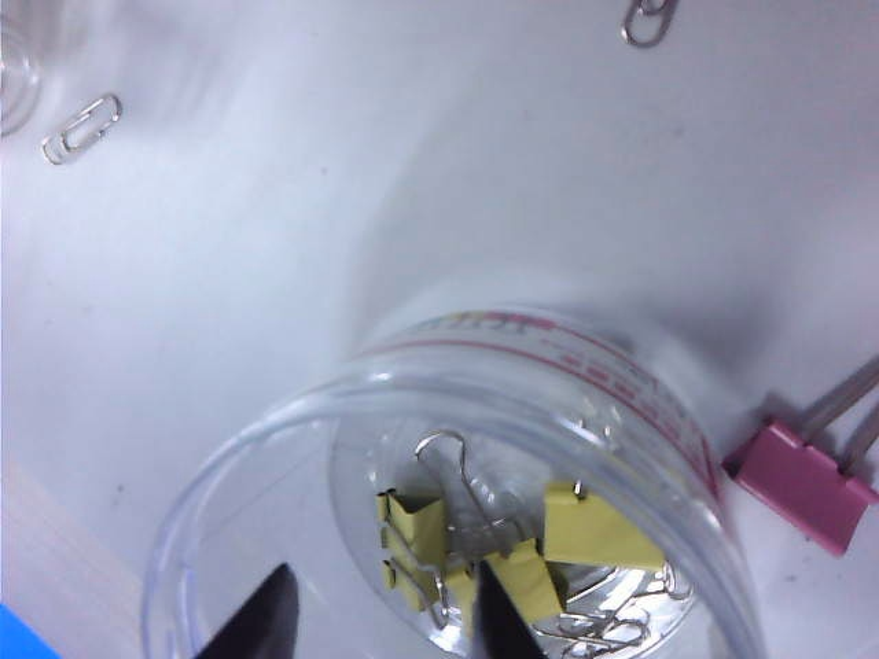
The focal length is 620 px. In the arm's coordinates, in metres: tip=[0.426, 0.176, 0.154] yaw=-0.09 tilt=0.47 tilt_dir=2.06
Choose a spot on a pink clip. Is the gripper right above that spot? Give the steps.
Pink clip: pixel (809, 481)
Spot straight below the gripper: (479, 442)
Offset right in the picture ≈ 0.070 m
Offset up in the picture ≈ 0.001 m
Picture right, in the arm's axes = (cos(yaw), sin(yaw)) = (cos(-0.09), sin(-0.09)) = (0.996, -0.090)
Picture up, in the arm's axes = (-sin(yaw), cos(yaw)) = (0.090, 0.996)
Move = offset right × picture right + offset up × picture up = 0.070 × (0.996, -0.090) + 0.001 × (0.090, 0.996) = (0.070, -0.005) m
Target = tip + move = (0.426, 0.176) + (0.070, -0.005) = (0.496, 0.171) m
Distance to move = √(0.070² + (-0.005)²) = 0.070 m
Lined up (within 0.02 m)? 0.070 ≥ 0.02, so no
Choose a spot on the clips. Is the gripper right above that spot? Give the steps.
Clips: pixel (528, 582)
Spot straight below the gripper: (479, 442)
Offset right in the picture ≈ 0.014 m
Offset up in the picture ≈ -0.032 m
Picture right, in the arm's axes = (cos(yaw), sin(yaw)) = (cos(-0.09), sin(-0.09)) = (0.996, -0.090)
Picture up, in the arm's axes = (-sin(yaw), cos(yaw)) = (0.090, 0.996)
Move = offset right × picture right + offset up × picture up = 0.014 × (0.996, -0.090) + (-0.032) × (0.090, 0.996) = (0.011, -0.033) m
Target = tip + move = (0.426, 0.176) + (0.011, -0.033) = (0.437, 0.143) m
Distance to move = √(0.011² + (-0.033)²) = 0.035 m
Lined up (within 0.02 m)? 0.035 ≥ 0.02, so no
